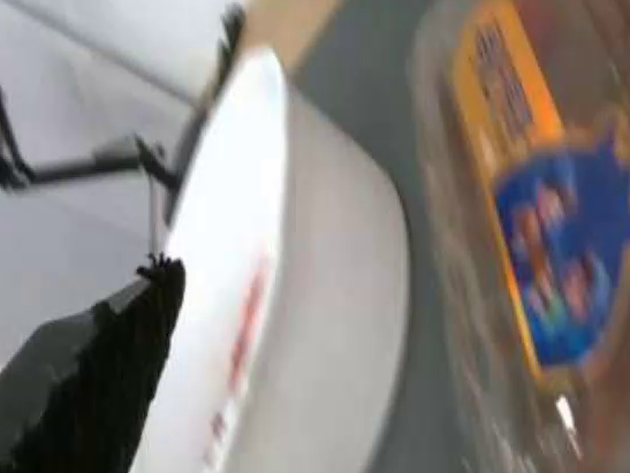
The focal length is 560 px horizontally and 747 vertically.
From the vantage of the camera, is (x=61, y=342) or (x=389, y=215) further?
(x=389, y=215)

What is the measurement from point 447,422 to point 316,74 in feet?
1.054

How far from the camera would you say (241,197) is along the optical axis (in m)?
0.422

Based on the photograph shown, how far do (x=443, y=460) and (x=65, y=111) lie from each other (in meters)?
0.976

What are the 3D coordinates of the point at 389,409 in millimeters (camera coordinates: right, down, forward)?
(41, 71, 300)

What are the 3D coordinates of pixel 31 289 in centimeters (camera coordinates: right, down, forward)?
(-58.3, 8.4, 122.2)

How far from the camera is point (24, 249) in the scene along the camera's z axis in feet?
4.028

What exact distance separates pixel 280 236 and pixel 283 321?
0.088ft

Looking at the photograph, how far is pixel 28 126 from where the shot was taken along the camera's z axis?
109.6 cm

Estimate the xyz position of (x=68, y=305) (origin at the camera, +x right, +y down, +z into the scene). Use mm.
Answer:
(-520, 112, 1245)

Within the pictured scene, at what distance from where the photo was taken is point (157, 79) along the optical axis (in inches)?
40.59

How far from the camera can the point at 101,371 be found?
9.6 centimetres

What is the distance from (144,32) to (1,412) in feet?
3.108

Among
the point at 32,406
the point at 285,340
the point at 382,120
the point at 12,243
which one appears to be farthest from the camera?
the point at 12,243

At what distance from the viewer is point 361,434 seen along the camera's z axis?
11.08 inches

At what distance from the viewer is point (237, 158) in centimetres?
40.7

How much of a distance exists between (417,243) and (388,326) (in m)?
0.051

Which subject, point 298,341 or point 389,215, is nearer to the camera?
point 298,341

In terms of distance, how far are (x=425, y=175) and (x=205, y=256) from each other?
0.190m

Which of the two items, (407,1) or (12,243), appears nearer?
(407,1)

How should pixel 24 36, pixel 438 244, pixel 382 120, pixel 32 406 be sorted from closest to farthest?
pixel 32 406 → pixel 438 244 → pixel 382 120 → pixel 24 36

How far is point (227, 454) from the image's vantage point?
23.4 cm

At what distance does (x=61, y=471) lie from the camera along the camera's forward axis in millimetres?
84
